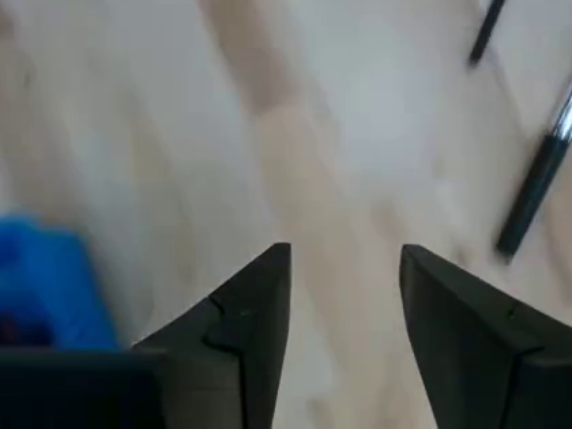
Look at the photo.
Question: If the silver-ferruled brush at (563, 128) slid sideways at a constant speed, which way, left or right, would get it out of the photo later?
Answer: left

Question: Counting everything to the gripper's right as seen by the camera, is the thin dark stick brush at (496, 3) one of the things counted?
Answer: yes

